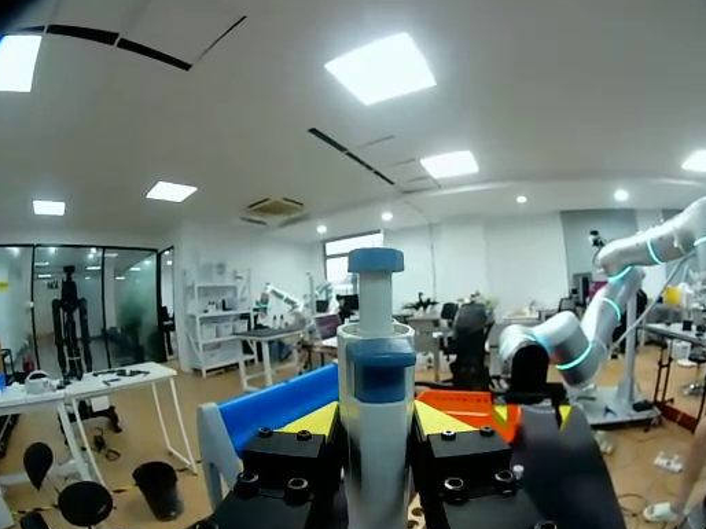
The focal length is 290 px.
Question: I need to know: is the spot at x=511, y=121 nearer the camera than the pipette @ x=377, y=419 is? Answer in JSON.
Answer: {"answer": false}

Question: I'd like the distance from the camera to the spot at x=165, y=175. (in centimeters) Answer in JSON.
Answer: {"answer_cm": 280.1}

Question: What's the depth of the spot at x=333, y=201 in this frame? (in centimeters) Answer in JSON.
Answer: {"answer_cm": 452.4}

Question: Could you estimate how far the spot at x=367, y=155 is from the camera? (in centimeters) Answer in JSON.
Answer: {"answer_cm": 305.1}

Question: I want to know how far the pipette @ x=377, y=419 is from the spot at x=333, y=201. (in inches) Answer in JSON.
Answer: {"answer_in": 180.4}

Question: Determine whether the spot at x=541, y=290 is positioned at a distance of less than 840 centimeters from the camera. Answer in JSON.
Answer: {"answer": true}

